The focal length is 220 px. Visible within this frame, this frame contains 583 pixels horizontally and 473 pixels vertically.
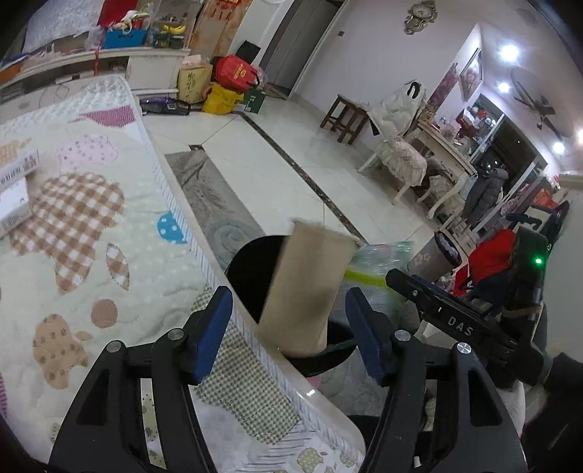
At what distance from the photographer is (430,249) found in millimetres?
1116

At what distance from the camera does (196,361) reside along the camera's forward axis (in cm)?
6.5

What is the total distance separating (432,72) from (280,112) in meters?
1.801

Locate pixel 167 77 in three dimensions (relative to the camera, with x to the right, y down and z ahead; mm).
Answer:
(-860, -1144, 1121)

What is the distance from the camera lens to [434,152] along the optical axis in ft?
6.388

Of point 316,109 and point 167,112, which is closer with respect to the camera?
point 167,112

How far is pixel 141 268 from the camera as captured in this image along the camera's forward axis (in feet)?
0.457

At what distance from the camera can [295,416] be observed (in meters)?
0.118

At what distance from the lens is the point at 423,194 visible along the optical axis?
7.569 ft

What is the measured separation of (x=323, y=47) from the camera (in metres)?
2.303

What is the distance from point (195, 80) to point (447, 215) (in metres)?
2.957

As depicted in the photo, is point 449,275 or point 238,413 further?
point 449,275

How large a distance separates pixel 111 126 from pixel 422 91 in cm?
211.6

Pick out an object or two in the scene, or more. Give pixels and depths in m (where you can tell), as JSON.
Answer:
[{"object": "quilted table cover", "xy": [91, 236]}, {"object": "tan paper cup", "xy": [307, 291], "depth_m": 0.133}, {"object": "black round trash bin", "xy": [247, 269], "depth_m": 0.307}, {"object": "grey patterned rug", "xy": [219, 204], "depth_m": 0.927}, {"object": "white box", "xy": [14, 192]}]

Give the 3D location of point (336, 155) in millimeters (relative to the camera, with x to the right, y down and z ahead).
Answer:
(456, -782, 1995)

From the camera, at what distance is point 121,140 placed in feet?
0.687

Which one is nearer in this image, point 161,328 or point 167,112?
point 161,328

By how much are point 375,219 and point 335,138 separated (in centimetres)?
135.3
